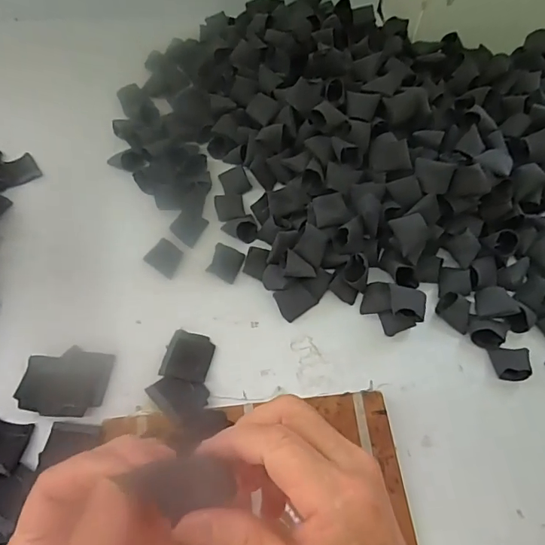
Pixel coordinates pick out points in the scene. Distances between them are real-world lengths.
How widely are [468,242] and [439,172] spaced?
90 millimetres

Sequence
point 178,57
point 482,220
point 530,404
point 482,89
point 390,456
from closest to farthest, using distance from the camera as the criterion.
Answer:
1. point 390,456
2. point 530,404
3. point 482,220
4. point 482,89
5. point 178,57

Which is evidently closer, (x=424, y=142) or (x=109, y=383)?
(x=109, y=383)

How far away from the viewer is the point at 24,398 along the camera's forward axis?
17.25 inches

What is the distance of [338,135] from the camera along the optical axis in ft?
1.865

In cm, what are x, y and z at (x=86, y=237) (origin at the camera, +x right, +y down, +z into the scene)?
(-22.9, -4.3, 55.3)

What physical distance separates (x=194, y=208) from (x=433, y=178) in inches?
11.23

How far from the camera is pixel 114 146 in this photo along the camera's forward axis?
2.032 ft

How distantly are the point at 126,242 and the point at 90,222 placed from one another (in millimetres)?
57

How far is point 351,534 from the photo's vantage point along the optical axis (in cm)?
16.5

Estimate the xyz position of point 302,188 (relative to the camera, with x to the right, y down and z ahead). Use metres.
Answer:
(0.037, -0.103, 0.551)

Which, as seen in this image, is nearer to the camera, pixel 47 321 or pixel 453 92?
pixel 47 321

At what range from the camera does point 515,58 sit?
637mm

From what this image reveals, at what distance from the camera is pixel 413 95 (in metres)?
0.558

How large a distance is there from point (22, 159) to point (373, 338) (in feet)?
1.680

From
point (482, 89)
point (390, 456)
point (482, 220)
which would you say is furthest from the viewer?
point (482, 89)

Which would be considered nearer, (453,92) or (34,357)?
(34,357)

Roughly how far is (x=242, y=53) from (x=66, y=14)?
0.400 m

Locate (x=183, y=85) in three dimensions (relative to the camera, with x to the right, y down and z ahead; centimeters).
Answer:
(-13.8, -28.9, 69.2)

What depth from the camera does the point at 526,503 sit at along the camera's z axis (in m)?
0.421

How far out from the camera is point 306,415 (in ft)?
0.675

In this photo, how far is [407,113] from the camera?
1.835 ft

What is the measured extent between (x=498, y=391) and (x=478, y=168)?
0.807 ft
